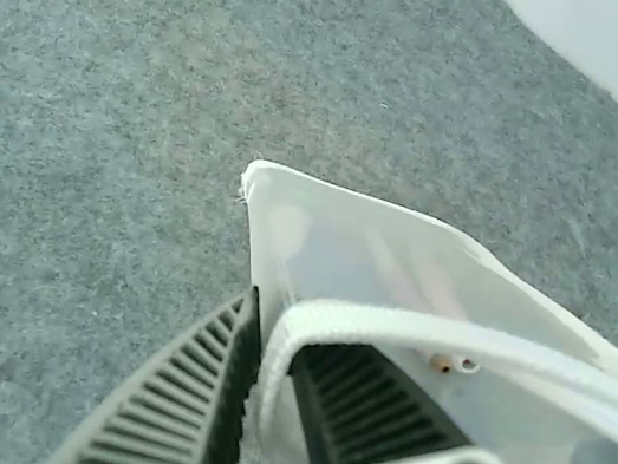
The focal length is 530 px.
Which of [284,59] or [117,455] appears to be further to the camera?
[284,59]

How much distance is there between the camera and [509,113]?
0.41m

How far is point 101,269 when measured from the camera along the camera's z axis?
283 millimetres

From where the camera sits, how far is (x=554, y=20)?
0.46m

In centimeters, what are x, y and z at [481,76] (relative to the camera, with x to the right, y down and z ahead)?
(13.5, -12.2, 42.0)

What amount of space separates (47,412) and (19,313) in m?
0.05

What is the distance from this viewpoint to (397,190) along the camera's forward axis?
35.8 centimetres

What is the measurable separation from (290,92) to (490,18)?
20.1cm

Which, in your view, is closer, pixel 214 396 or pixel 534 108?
pixel 214 396

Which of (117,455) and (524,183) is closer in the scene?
(117,455)

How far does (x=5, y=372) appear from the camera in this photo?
0.25 meters

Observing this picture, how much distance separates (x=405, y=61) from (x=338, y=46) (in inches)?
2.09

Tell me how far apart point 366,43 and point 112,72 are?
18.4cm

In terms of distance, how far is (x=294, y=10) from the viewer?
15.79 inches

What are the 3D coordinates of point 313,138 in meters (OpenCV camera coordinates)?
(0.003, -0.062, 0.357)

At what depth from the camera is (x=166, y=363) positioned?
0.11 meters

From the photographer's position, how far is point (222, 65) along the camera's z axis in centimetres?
36.3
